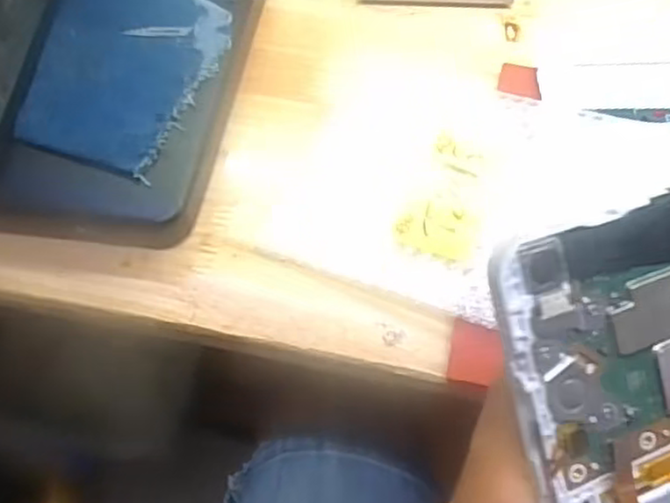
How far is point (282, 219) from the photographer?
354 millimetres

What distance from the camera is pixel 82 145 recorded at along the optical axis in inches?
13.79

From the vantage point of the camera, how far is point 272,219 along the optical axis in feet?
1.165

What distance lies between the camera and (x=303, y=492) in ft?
1.352

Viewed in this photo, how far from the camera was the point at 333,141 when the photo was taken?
0.375 m

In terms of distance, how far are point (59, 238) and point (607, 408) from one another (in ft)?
0.911

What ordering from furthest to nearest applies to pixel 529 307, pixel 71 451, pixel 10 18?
1. pixel 71 451
2. pixel 10 18
3. pixel 529 307

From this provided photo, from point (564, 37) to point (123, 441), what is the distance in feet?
2.251

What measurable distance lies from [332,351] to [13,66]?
0.216 metres

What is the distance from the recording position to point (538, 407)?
0.455ft

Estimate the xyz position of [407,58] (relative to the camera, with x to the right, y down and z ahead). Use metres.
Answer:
(0.044, -0.116, 0.405)

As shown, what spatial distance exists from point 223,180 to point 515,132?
0.154m

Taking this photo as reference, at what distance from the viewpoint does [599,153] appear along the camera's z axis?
0.338 meters

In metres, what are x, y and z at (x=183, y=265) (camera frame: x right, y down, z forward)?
(-0.071, 0.006, 0.349)

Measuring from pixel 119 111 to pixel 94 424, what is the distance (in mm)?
590

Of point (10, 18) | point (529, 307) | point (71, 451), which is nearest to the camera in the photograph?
point (529, 307)

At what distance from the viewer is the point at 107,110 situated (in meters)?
0.361

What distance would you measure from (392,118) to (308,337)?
0.130 m

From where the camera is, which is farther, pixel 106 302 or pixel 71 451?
pixel 71 451

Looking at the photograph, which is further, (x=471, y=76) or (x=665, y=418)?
(x=471, y=76)

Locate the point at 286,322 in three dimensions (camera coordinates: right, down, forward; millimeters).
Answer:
(-21, 32, 329)

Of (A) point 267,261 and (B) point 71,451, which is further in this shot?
(B) point 71,451

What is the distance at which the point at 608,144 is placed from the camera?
34.0 cm
